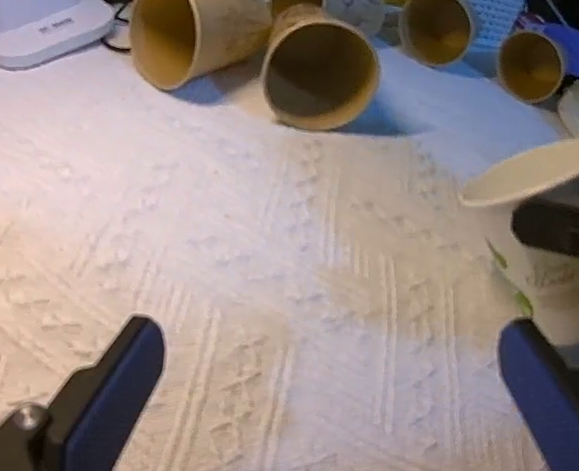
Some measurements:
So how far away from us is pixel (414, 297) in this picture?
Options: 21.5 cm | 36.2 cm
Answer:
21.5 cm
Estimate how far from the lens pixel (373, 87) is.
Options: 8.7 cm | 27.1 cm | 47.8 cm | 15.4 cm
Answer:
27.1 cm
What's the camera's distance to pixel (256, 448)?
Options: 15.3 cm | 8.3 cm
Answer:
15.3 cm
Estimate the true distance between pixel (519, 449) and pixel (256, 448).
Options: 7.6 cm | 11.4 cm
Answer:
11.4 cm
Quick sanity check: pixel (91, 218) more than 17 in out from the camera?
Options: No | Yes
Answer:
No
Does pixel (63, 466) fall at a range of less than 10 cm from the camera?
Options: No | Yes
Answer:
Yes
